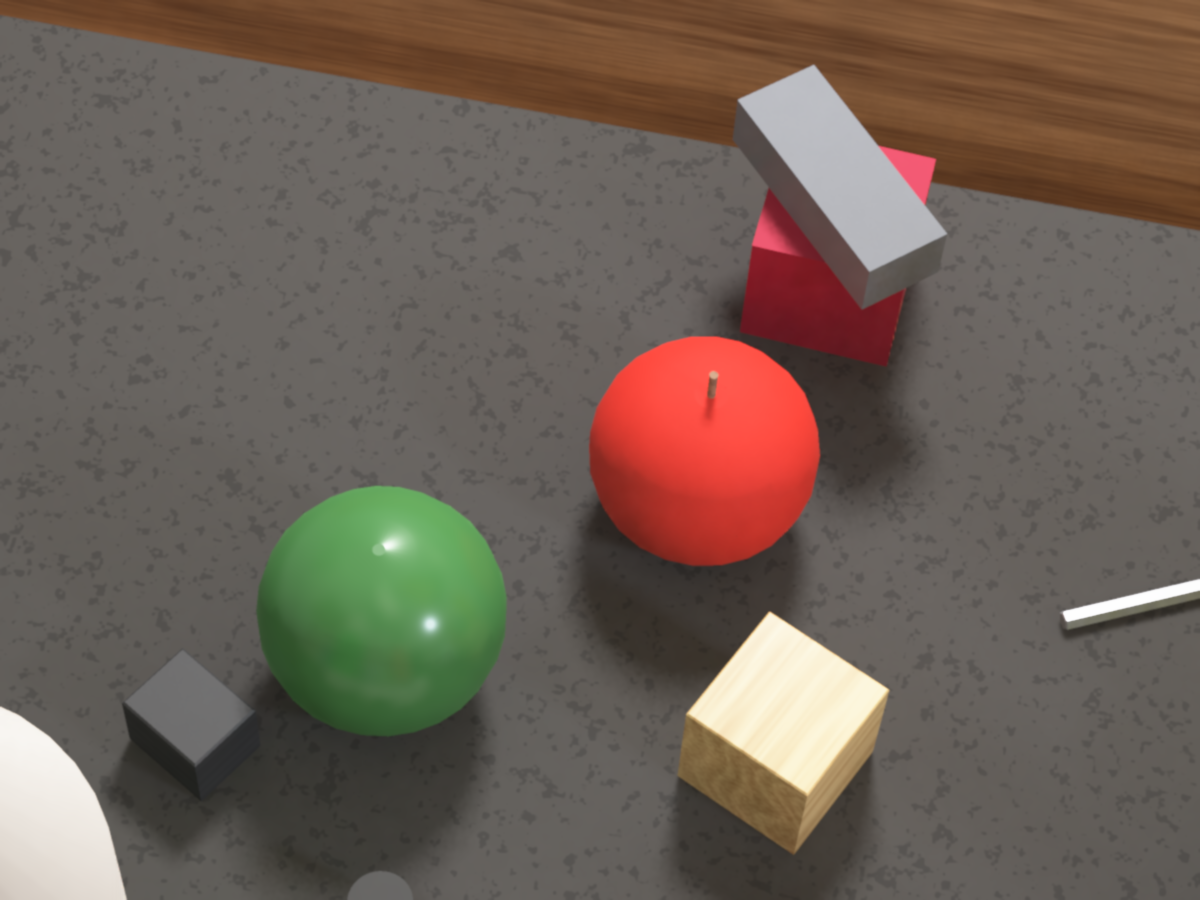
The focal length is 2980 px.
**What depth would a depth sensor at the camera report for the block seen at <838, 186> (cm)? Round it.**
It's about 86 centimetres away.

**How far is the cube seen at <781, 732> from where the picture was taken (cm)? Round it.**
Around 80 centimetres.

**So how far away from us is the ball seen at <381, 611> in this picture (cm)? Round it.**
Estimated at 78 centimetres.

